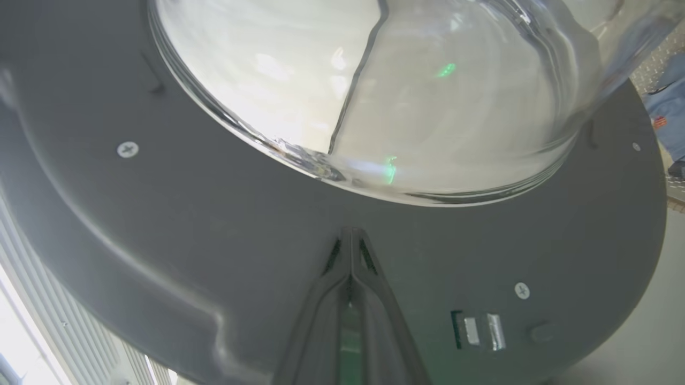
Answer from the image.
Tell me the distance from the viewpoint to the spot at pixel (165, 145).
Looks like 101mm.
